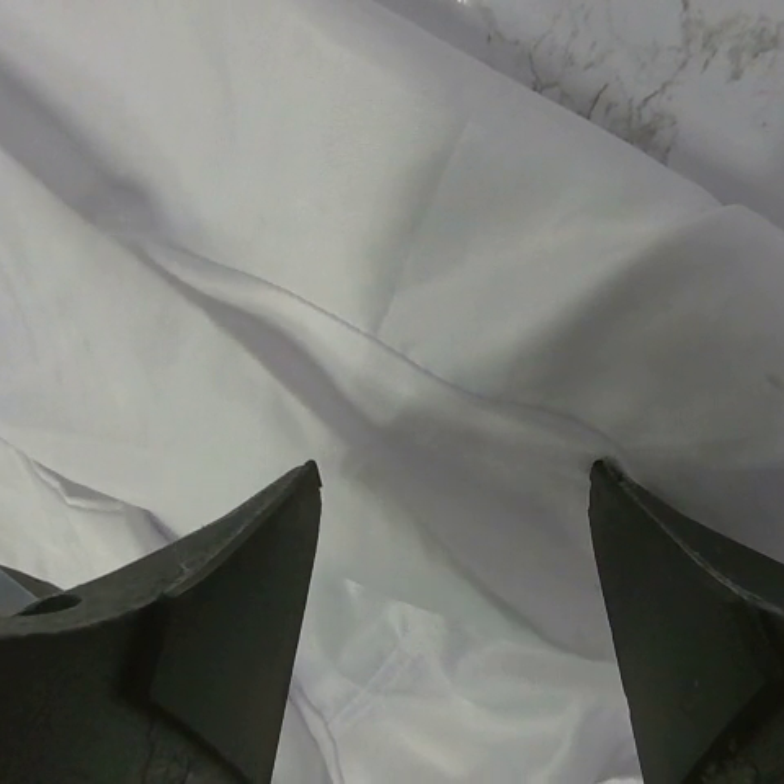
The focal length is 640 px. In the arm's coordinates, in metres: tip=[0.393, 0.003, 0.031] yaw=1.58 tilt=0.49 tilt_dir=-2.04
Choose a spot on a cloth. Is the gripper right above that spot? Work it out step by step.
Cloth: pixel (258, 237)
Going straight down, the gripper lands at: (471, 454)
Gap right in the picture ≈ -0.059 m
Gap up in the picture ≈ 0.045 m
Picture right, in the arm's axes = (cos(yaw), sin(yaw)) = (cos(1.58), sin(1.58)) = (-0.009, 1.000)
Picture up, in the arm's axes = (-sin(yaw), cos(yaw)) = (-1.000, -0.009)
Move = gap right * picture right + gap up * picture up = -0.059 * (-0.009, 1.000) + 0.045 * (-1.000, -0.009) = (-0.044, -0.059) m
New position = tip + move = (0.393, 0.003) + (-0.044, -0.059) = (0.349, -0.056) m
Length of the move = sqrt((-0.044)^2 + (-0.059)^2) = 0.074 m
Lined up (within 0.02 m)? 0.074 >= 0.02, so no
